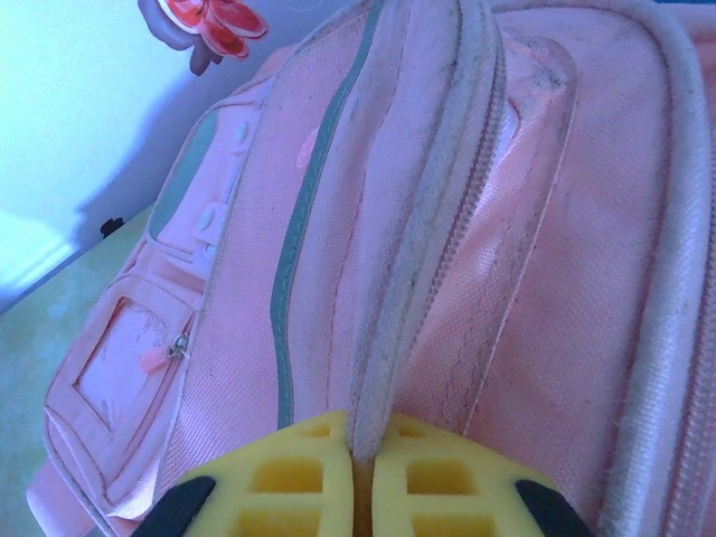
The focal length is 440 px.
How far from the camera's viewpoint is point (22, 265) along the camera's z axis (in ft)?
1.33

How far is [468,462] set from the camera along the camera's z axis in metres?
0.07

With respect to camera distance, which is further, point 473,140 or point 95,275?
point 95,275

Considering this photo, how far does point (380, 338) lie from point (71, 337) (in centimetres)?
40.6

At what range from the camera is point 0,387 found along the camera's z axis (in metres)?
0.39

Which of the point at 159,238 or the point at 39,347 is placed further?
the point at 39,347

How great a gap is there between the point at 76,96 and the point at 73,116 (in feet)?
0.06

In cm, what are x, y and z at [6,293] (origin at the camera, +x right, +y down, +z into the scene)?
(-33.5, 2.4, 41.5)

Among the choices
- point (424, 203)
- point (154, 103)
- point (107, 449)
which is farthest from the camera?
point (154, 103)

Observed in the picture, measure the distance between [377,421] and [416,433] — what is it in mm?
11

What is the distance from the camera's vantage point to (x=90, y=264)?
40.8 centimetres

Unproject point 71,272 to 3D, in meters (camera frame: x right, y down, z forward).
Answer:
(-0.272, 0.004, 0.412)

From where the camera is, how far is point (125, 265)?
0.34 metres

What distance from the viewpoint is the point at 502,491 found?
61mm

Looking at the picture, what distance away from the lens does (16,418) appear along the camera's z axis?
0.37 meters

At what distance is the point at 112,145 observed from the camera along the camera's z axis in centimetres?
36.8

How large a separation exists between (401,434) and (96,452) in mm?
271
